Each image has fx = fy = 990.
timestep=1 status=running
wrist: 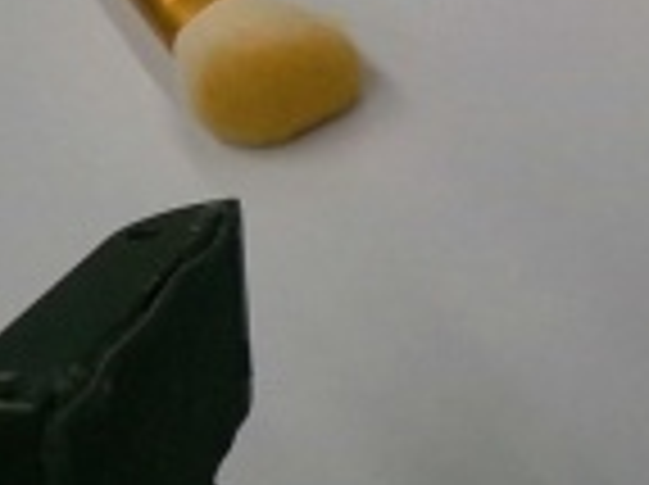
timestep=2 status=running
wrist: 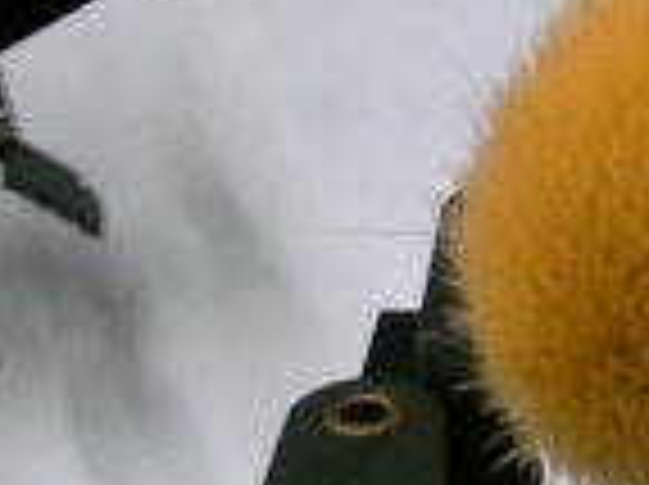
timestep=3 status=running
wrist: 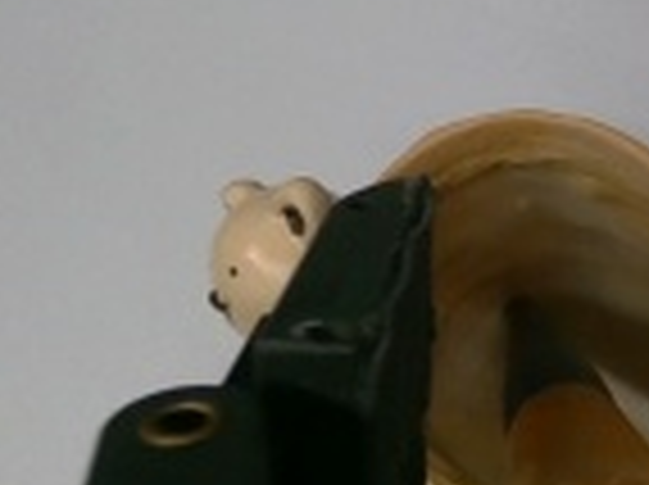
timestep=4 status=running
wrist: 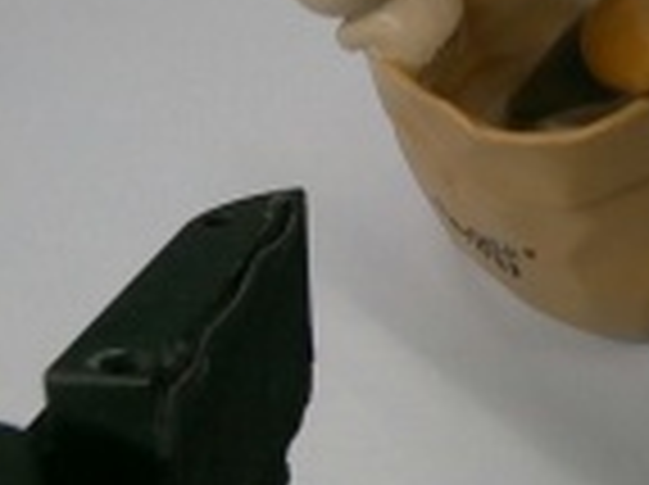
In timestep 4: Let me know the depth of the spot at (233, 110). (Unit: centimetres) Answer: 30.6 cm.
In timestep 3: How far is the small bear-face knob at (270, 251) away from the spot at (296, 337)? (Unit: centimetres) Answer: 7.5 cm.
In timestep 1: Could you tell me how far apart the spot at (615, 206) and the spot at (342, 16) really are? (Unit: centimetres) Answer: 7.8 cm.
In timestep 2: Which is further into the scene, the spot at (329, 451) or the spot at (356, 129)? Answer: The spot at (356, 129).
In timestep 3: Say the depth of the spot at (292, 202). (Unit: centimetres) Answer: 14.8 cm.
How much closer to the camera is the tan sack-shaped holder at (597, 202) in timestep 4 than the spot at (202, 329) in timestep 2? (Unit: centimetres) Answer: 25.0 cm.
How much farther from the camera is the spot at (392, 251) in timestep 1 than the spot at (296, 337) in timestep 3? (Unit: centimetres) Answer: 10.9 cm.
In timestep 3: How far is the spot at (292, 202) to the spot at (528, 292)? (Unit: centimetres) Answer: 7.4 cm.
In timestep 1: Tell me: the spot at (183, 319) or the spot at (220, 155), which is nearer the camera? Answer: The spot at (183, 319).
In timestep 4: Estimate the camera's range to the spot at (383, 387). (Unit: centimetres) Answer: 23.5 cm.
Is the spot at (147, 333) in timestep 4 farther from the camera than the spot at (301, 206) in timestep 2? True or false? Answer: False.
